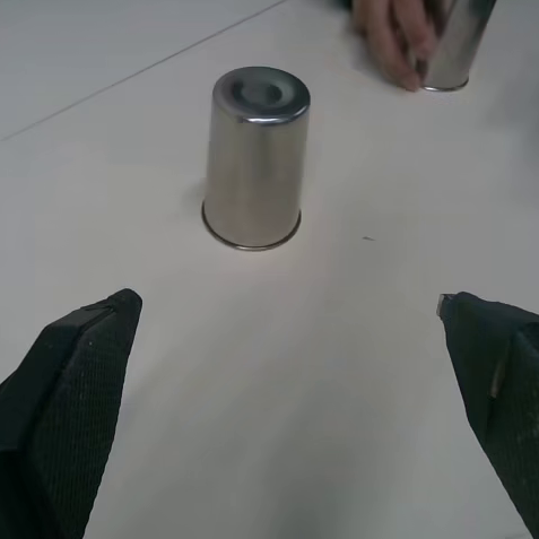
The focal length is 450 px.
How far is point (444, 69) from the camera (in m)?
0.350
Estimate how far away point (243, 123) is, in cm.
20.7
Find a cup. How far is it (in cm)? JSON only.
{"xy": [257, 158], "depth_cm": 21.9}
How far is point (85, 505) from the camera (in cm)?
7.1
